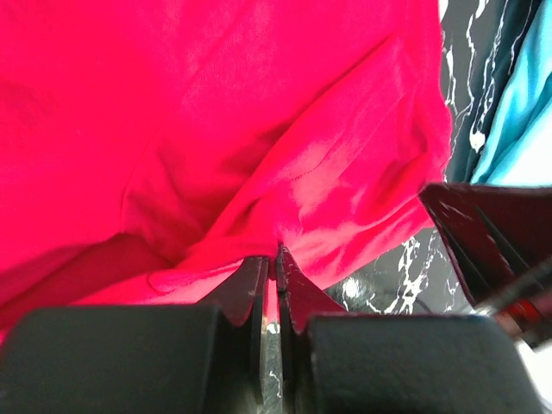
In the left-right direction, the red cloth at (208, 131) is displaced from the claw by 1 inch left.
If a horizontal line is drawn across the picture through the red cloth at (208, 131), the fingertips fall below it.
